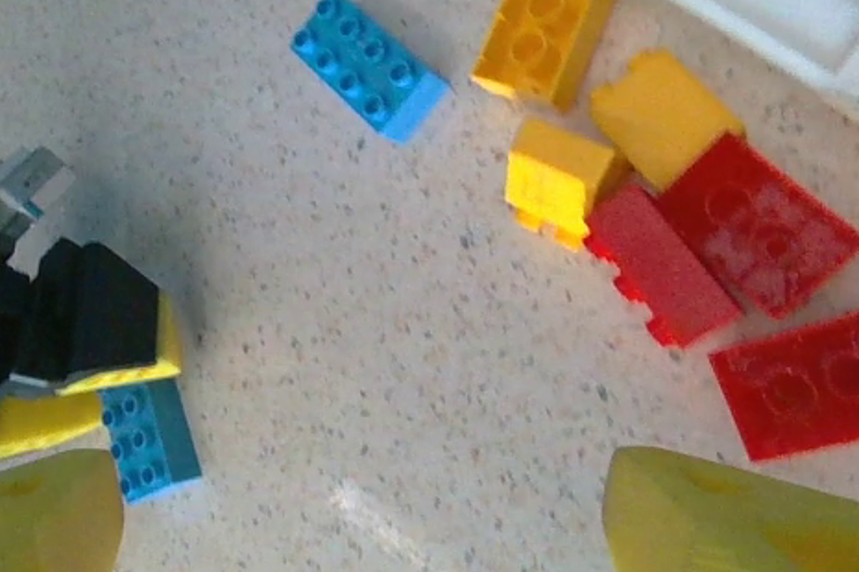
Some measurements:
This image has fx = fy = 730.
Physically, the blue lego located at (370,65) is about 6.7 centimetres in length.
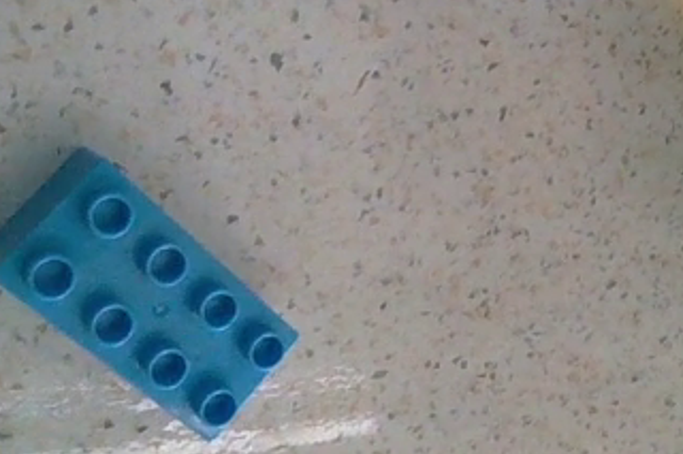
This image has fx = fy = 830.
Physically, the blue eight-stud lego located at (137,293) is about 6.5 centimetres in length.
